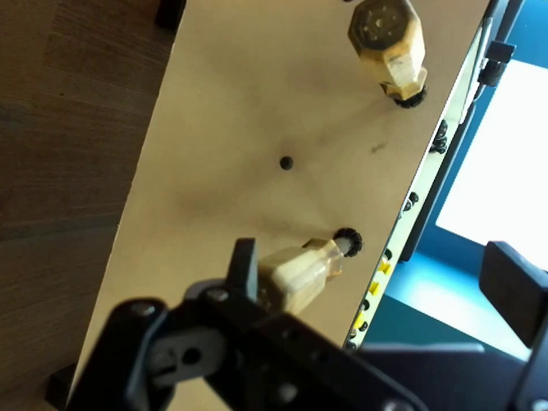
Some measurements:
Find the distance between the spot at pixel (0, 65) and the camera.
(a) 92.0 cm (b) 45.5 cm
(a)

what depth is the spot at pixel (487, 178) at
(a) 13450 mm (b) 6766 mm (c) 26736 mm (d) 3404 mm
(d)

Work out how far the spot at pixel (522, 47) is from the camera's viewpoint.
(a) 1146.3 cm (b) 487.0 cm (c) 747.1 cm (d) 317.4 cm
(d)

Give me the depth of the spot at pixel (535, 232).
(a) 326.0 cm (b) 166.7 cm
(a)

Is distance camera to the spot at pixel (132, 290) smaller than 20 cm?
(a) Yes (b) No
(b)

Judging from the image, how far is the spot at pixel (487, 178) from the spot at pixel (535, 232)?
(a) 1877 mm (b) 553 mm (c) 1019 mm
(b)

